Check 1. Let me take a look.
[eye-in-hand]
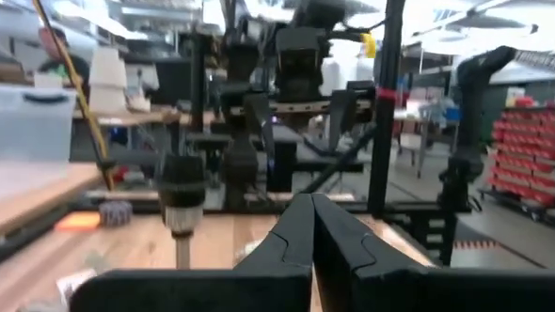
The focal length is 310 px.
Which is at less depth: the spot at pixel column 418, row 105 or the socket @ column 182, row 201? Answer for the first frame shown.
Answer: The socket @ column 182, row 201
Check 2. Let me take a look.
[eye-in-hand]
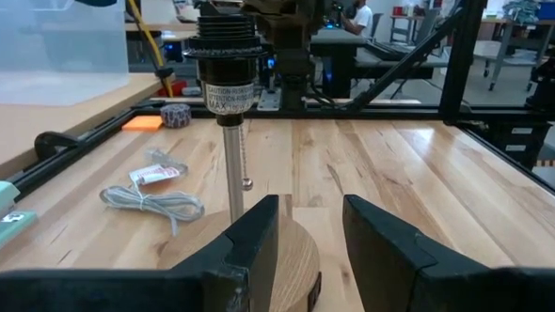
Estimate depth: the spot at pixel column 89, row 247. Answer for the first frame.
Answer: 0.56 m
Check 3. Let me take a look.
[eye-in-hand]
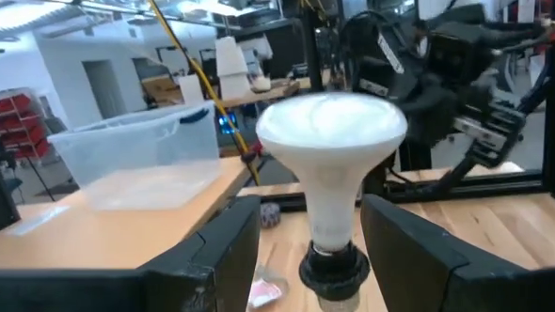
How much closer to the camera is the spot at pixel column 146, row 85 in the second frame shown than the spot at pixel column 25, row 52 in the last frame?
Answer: 4.17 m
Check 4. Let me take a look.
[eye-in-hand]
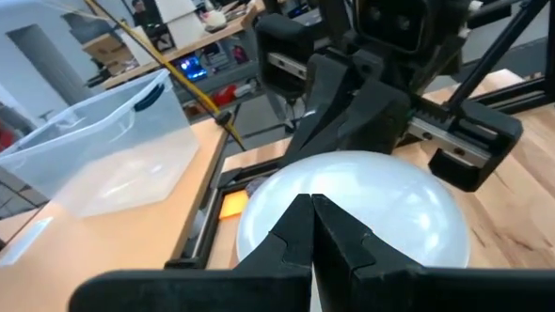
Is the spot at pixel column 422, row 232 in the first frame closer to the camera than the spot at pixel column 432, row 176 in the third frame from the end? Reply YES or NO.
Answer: NO
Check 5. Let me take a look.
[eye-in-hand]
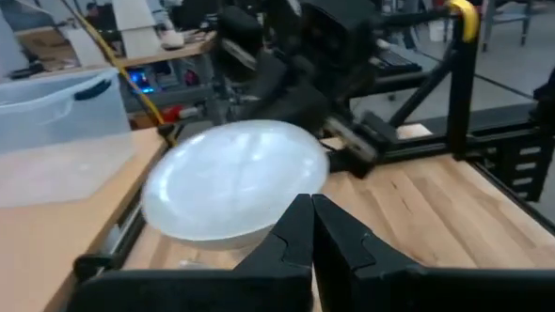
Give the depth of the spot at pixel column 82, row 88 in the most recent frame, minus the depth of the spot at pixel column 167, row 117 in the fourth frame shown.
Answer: -0.13 m
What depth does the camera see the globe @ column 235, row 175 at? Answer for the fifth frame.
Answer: 0.14 m
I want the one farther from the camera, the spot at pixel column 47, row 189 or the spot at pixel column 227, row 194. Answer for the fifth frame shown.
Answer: The spot at pixel column 47, row 189
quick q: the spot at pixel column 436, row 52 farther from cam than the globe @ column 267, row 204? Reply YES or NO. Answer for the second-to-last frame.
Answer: YES
